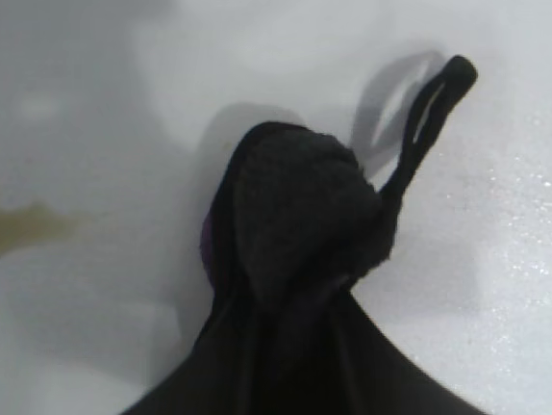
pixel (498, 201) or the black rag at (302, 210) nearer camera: the black rag at (302, 210)
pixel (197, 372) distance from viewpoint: 3.2 in
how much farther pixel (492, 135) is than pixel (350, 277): 0.8 in
